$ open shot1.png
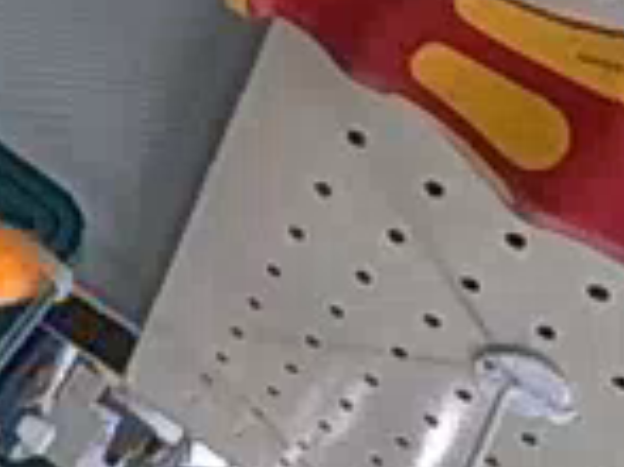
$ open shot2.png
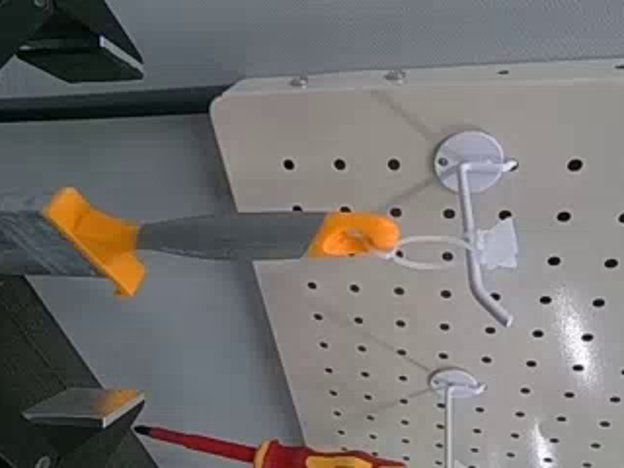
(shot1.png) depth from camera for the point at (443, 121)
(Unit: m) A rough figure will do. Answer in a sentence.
The camera sees the point at (443, 121) at a depth of 0.15 metres.

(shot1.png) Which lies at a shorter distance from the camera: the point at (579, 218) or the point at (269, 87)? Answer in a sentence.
When the point at (579, 218) and the point at (269, 87) are compared by distance to the camera, the closer is the point at (579, 218).

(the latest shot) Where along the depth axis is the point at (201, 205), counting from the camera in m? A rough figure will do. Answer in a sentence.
From the lens, the point at (201, 205) is about 0.31 metres away.

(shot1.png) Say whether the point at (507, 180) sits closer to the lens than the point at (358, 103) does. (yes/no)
Yes.

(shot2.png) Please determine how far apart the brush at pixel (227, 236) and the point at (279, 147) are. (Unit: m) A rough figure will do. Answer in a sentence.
A straight line from the brush at pixel (227, 236) to the point at (279, 147) would be 0.08 metres long.

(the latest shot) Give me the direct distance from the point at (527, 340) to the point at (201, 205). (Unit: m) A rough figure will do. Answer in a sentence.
The actual distance between the point at (527, 340) and the point at (201, 205) is close to 0.24 metres.

